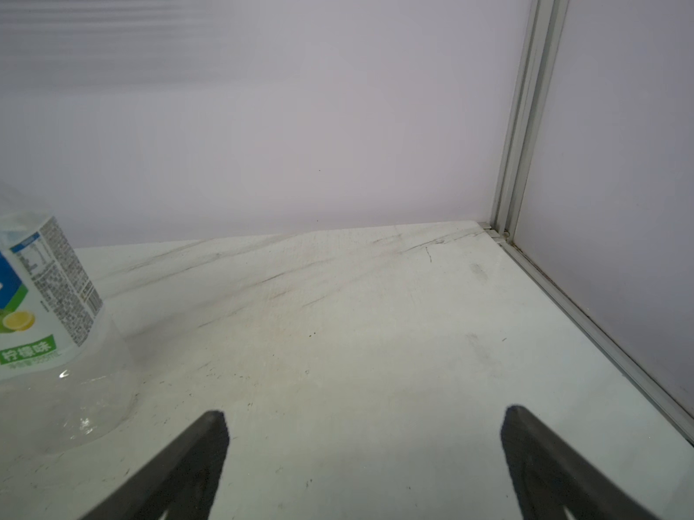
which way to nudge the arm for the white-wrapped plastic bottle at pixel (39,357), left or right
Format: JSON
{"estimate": "left"}
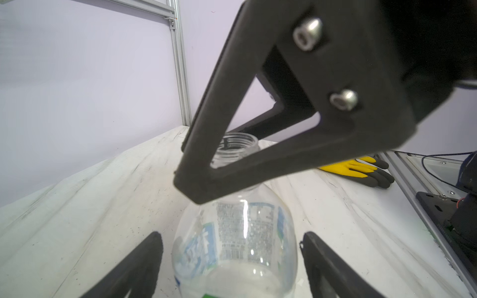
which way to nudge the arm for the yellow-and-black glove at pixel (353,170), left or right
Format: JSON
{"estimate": "right"}
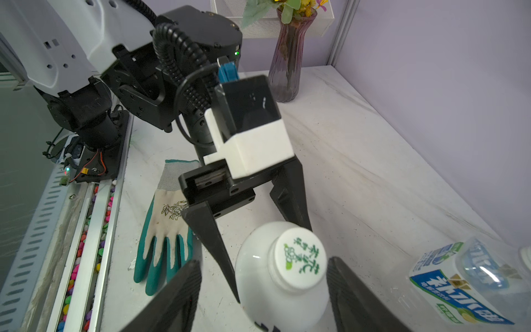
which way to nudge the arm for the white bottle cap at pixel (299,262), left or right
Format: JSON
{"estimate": "right"}
